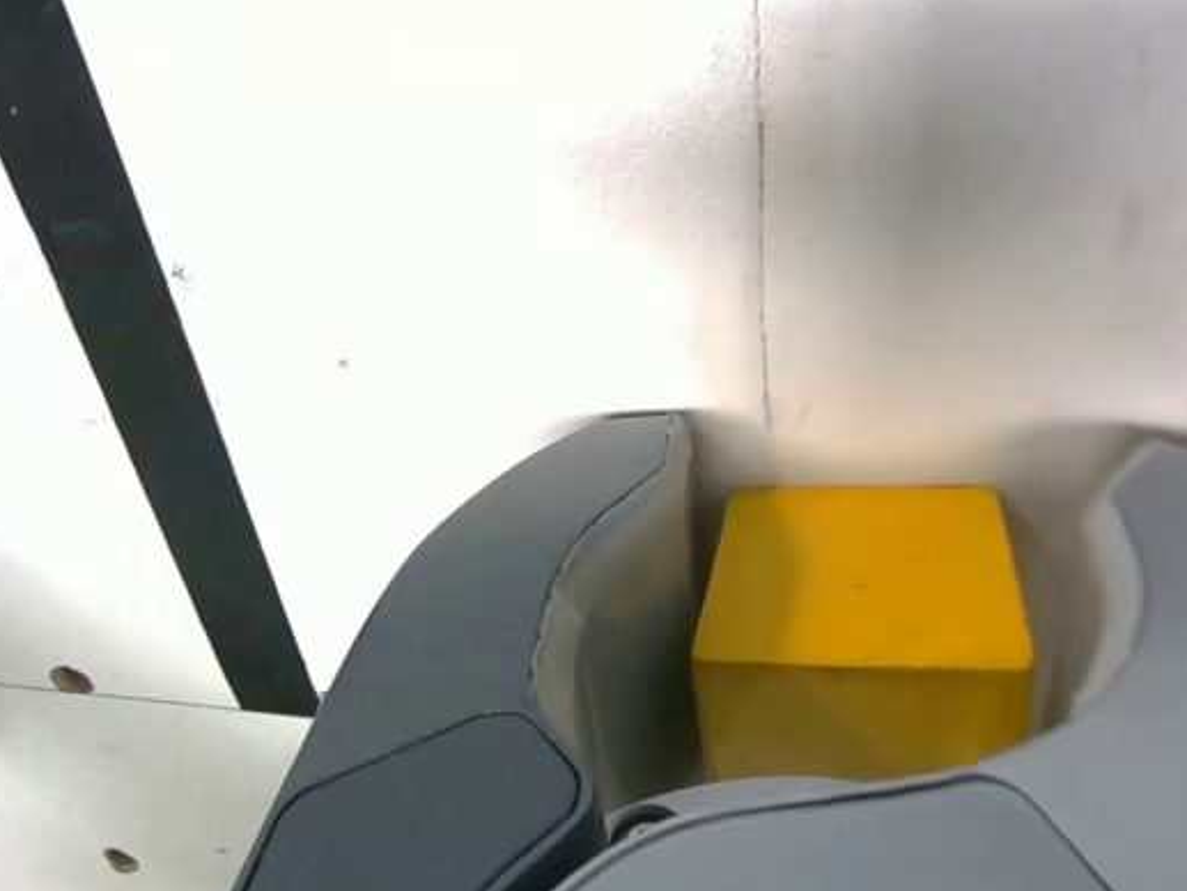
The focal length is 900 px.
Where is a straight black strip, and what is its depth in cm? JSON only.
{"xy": [12, 37], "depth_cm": 12.1}
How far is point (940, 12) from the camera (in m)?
0.102
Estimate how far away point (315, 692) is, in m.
0.183
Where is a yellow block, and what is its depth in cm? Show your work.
Position in the image: (864, 639)
Opposite edges: (699, 632), (1027, 632)
Span in pixels = 1027 - 699 = 328 px
Actual span: about 4.0 cm
Distance = focal length * actual span / span in pixels = 900 * 4.0 / 328 = 11.0 cm
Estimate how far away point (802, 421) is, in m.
0.132
